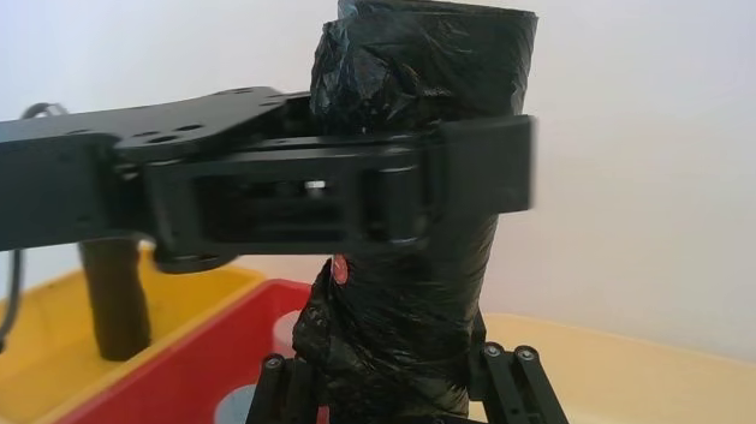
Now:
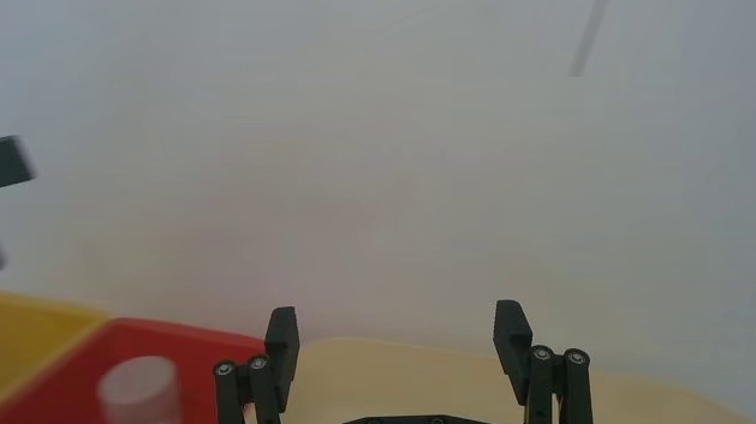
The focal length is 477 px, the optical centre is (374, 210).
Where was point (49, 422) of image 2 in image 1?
[215, 364]
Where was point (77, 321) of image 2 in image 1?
[233, 280]
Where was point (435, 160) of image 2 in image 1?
[602, 133]
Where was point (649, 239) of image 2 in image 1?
out of view
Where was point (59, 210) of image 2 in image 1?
hidden
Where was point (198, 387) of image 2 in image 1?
hidden
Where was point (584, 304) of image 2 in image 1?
out of view
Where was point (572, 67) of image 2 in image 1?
out of view
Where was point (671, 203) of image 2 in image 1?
out of view
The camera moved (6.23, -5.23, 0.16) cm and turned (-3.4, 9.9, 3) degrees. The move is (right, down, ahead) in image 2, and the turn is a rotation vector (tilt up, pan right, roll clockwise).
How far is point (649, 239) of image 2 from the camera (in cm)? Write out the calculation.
Match in image 1: out of view, so can't triangulate
Depth ~ 40.3 cm
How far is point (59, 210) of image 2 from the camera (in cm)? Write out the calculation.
Match in image 1: hidden, so can't triangulate
Depth ~ 49.7 cm
